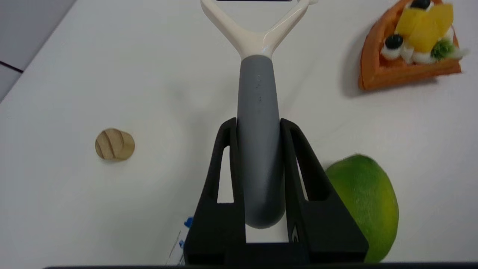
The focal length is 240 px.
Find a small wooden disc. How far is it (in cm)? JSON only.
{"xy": [115, 142], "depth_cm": 24.1}
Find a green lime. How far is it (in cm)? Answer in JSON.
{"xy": [357, 176], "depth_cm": 17.3}
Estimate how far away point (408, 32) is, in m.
0.19
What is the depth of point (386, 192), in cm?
16.8
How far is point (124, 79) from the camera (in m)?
0.28
